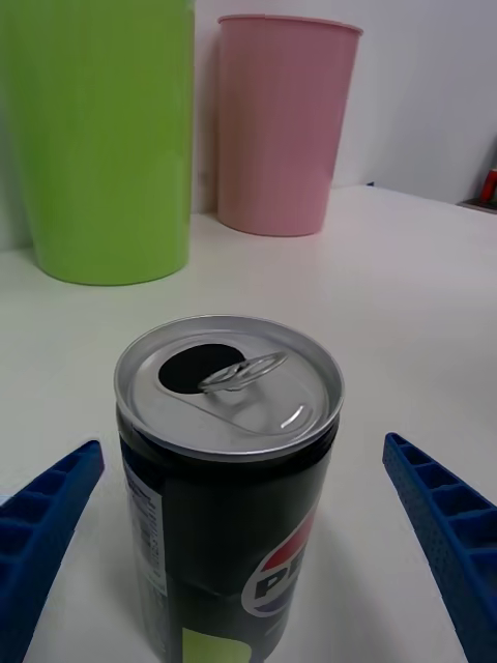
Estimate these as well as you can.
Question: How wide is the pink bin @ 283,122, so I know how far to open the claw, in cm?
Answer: 14.8 centimeters

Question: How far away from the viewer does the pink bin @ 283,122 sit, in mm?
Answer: 446 millimeters

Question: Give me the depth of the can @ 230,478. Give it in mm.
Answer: 77 millimeters

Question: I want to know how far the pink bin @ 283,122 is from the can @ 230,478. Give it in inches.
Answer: 17.9 inches

